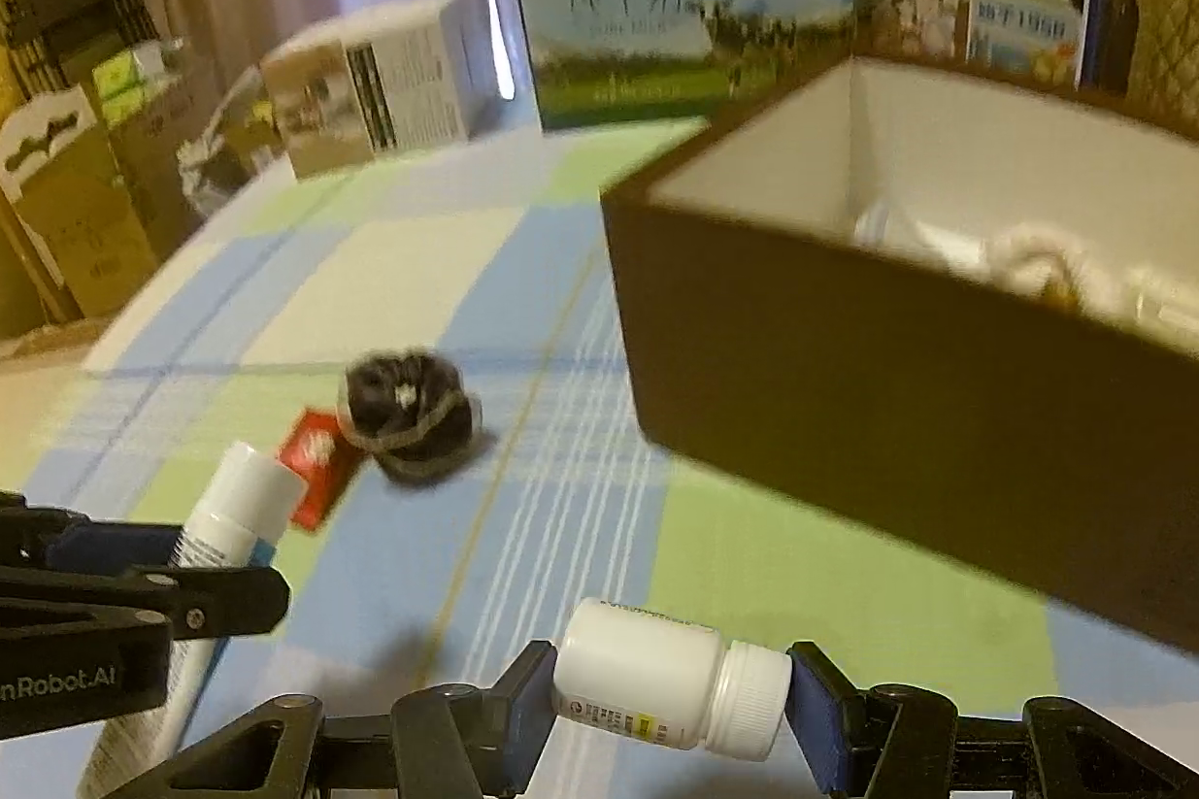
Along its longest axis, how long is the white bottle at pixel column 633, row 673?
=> 4.2 centimeters
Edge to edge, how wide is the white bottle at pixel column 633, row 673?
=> 2.3 centimeters
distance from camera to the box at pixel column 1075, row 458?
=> 19.6 centimeters
